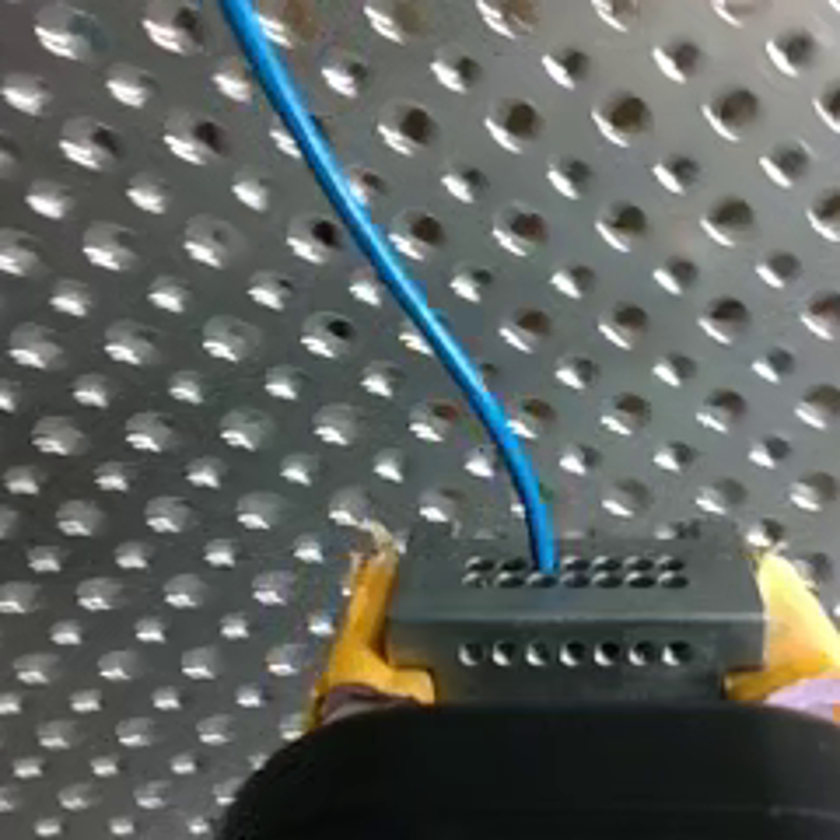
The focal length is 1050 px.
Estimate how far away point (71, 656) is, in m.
0.251
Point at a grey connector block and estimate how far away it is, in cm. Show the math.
Pixel: (628, 628)
Endpoints: (389, 615), (760, 611)
Apparent size = √((760 - 389)² + (615 - 611)²) = 371 px
Actual size ≈ 4.3 cm
Depth = focal length × actual size / apparent size = 1050 × 4.3 / 371 = 12.2 cm
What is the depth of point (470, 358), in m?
0.217
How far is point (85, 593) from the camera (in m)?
0.244
